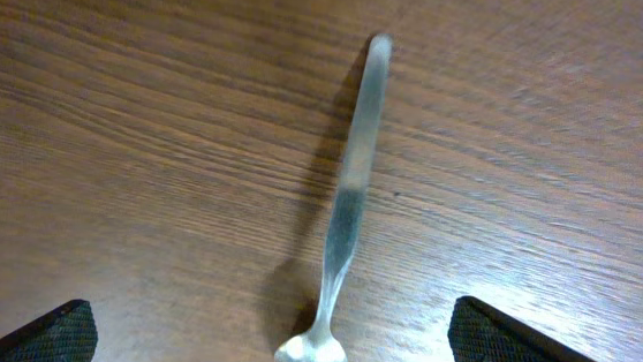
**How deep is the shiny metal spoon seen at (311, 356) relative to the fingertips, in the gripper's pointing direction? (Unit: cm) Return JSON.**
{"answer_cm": 3.2}

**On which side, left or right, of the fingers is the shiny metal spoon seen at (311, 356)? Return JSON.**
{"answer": "right"}

